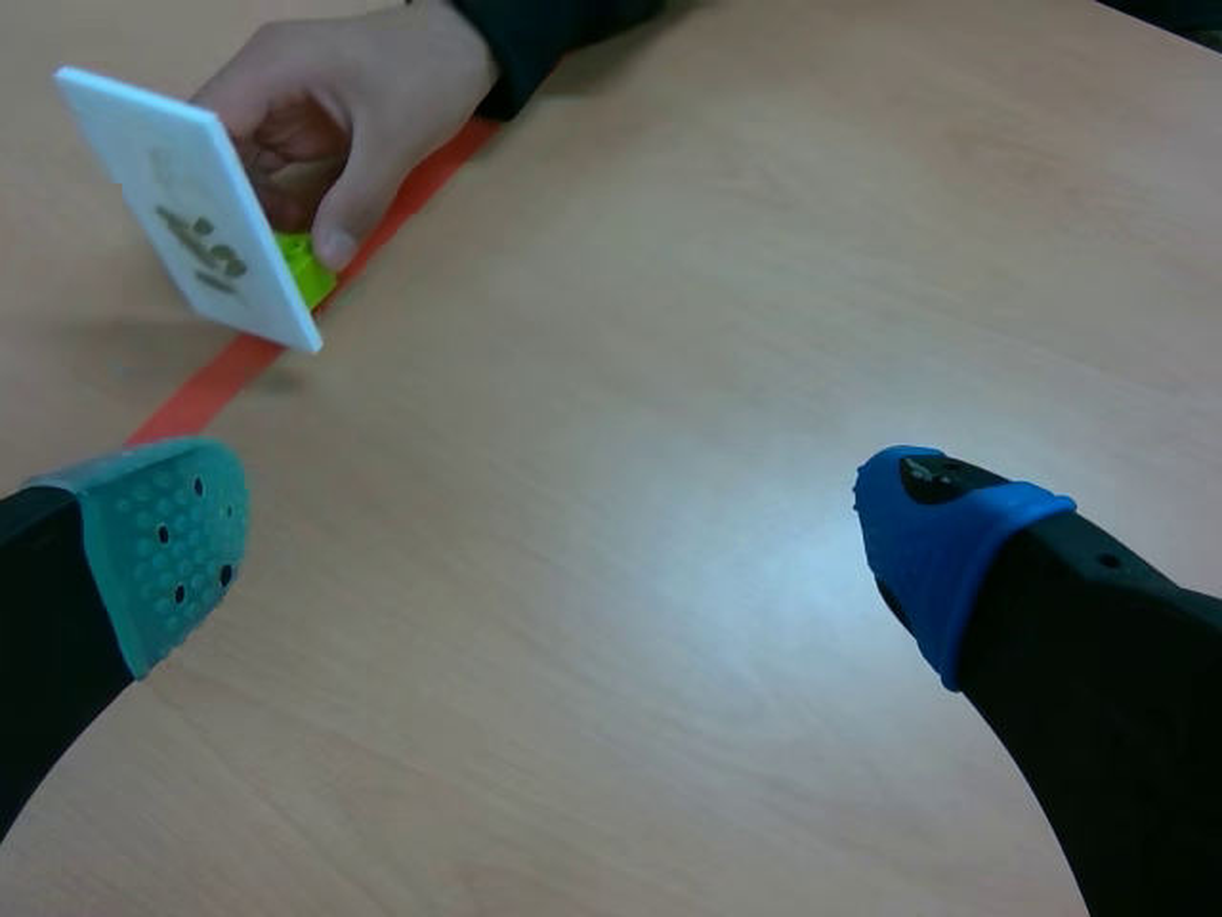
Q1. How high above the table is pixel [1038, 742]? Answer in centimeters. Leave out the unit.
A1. 20

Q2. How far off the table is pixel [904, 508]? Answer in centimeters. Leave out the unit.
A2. 19

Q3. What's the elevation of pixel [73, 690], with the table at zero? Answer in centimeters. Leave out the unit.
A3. 19

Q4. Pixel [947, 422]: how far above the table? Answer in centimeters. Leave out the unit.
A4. 0

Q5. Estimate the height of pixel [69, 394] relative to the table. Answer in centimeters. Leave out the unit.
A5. 0

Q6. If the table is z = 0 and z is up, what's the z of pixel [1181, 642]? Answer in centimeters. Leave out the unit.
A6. 22

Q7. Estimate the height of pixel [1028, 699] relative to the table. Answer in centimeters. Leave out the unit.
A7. 20

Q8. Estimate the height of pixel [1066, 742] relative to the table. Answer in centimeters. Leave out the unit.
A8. 20

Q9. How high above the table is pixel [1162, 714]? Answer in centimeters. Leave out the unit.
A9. 22

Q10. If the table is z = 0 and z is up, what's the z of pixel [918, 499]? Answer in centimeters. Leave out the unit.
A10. 20

